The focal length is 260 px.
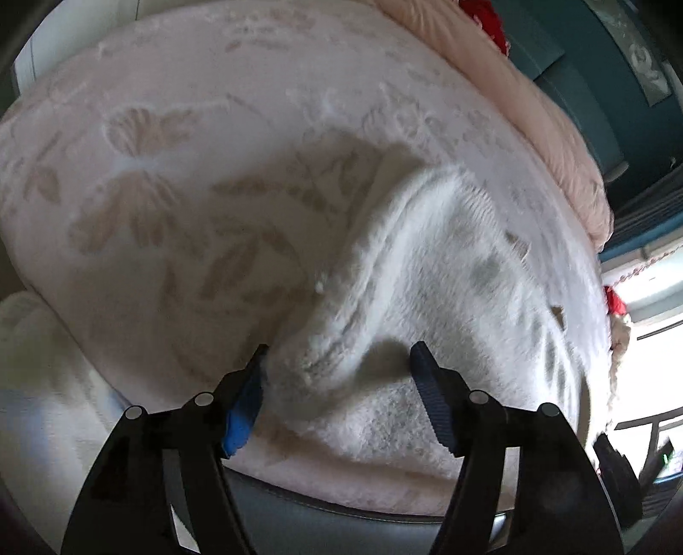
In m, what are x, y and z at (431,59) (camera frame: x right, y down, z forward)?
(0.232, -0.556, 0.468)

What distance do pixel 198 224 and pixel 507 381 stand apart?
0.227 m

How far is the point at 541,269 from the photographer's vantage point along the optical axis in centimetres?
33.0

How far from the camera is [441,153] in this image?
0.267 meters

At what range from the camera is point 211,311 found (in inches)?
4.38

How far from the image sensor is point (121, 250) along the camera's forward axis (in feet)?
0.310

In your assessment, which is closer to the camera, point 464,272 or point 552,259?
point 464,272

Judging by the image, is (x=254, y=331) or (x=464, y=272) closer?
(x=254, y=331)

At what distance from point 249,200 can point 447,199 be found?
130 mm

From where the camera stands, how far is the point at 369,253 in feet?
0.406

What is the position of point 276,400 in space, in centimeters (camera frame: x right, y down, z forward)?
(-2.7, 5.2, 10.1)

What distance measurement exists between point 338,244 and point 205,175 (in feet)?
0.292

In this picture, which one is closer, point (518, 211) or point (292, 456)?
point (292, 456)

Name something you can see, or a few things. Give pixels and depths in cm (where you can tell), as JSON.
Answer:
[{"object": "white fluffy garment", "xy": [448, 273], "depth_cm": 15.8}, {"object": "folded peach quilt", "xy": [550, 127]}]

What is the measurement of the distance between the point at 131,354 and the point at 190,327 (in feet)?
0.110

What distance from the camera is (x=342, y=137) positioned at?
0.189 meters

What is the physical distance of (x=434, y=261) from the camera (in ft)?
0.507

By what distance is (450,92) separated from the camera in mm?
406
